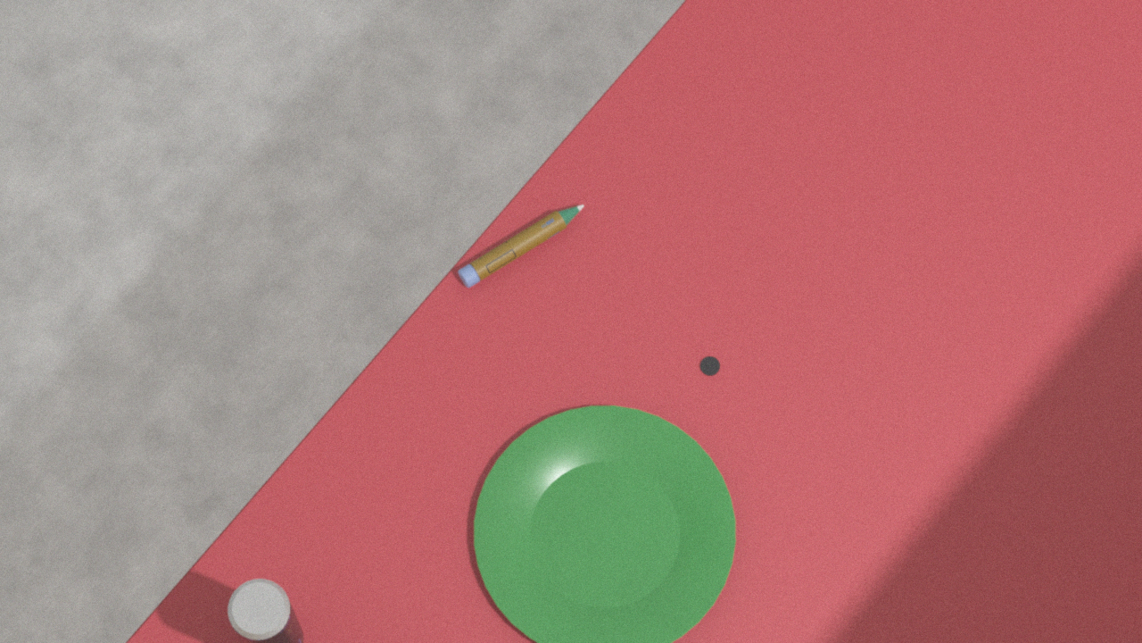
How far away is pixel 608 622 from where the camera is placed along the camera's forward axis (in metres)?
2.794

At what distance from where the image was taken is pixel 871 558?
2.817 m

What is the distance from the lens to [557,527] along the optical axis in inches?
111.23

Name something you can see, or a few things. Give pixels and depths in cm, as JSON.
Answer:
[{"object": "can", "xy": [263, 613], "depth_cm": 267.2}, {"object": "plate", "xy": [604, 529], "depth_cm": 282.4}]

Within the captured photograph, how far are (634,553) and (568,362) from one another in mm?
190

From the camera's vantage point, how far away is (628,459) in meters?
2.842

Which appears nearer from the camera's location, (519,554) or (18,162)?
(519,554)

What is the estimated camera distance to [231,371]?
357.9cm

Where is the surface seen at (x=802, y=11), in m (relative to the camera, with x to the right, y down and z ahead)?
(0.219, -0.294, 2.980)

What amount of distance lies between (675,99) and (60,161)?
98.9 cm

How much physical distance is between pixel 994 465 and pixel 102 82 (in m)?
1.324

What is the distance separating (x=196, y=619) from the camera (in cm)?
280.8

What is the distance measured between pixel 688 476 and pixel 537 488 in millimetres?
136

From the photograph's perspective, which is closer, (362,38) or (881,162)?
(881,162)

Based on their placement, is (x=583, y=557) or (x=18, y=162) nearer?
(x=583, y=557)

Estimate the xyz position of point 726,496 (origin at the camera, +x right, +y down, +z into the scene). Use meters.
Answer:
(0.140, 0.156, 2.822)

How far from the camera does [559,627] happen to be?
2.790m

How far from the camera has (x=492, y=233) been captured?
2915 mm
